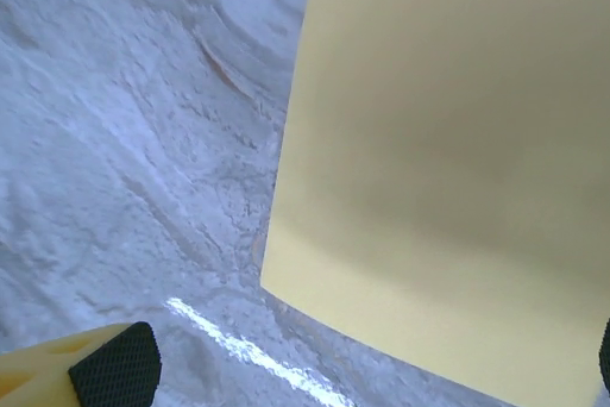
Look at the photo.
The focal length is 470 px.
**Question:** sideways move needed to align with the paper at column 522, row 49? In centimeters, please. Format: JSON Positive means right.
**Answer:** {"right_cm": 3.2}

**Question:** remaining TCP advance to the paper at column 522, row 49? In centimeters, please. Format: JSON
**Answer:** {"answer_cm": 3.4}

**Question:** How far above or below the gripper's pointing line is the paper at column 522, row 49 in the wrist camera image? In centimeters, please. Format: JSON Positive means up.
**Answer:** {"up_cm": 5.1}

